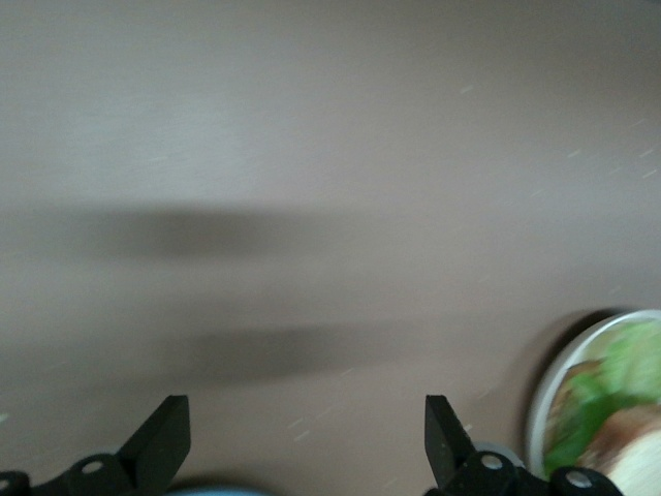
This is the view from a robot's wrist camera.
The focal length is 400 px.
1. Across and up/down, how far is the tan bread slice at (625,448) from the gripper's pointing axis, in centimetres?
right: 22.7 and down: 9.5
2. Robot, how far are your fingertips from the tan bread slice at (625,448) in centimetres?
27.6
